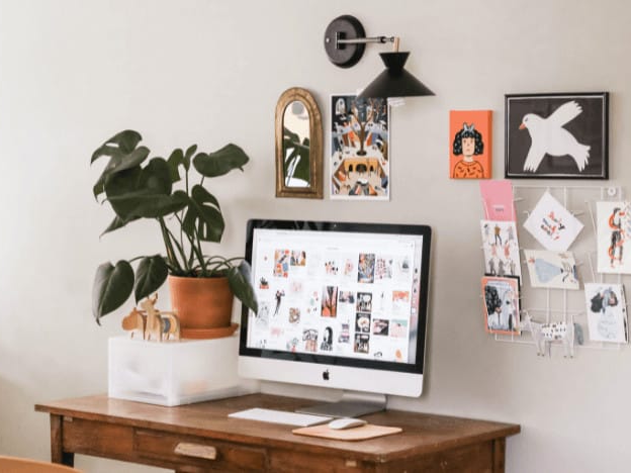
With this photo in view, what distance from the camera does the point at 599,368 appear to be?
264 cm

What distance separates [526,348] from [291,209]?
79 cm

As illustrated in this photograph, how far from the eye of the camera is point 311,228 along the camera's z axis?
115 inches

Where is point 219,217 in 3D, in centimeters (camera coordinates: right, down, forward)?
(-26, -5, 301)

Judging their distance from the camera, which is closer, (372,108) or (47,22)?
(372,108)

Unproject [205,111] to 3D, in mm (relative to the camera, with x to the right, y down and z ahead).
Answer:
(-325, -370, 3246)

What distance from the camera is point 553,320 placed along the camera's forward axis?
8.85 feet

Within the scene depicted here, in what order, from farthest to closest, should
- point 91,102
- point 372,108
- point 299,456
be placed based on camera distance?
point 91,102 > point 372,108 > point 299,456

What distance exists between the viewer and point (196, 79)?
3.26 m

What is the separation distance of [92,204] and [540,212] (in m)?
1.49

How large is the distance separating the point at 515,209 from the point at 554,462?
0.63m

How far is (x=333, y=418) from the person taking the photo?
106 inches

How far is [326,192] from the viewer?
3045mm

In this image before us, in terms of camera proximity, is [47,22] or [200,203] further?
[47,22]

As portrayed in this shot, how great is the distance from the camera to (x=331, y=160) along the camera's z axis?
9.91 feet

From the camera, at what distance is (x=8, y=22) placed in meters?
3.64

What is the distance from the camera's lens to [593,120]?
2613 millimetres

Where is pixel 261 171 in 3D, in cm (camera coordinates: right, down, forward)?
(-16, -19, 316)

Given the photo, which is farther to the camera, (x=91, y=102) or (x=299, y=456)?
(x=91, y=102)

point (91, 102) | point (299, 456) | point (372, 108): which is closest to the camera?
point (299, 456)

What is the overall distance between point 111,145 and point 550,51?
4.84 ft

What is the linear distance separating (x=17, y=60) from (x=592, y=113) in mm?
1954

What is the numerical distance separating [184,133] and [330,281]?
743mm
